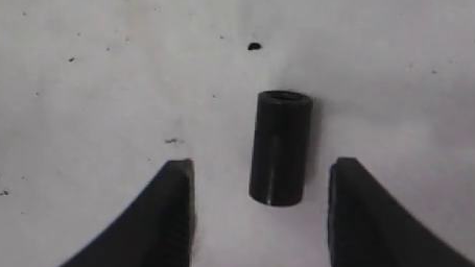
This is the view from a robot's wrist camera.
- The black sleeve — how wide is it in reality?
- around 0.7 inches
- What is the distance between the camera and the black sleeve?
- around 6.3 inches
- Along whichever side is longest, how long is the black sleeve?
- around 1.4 inches
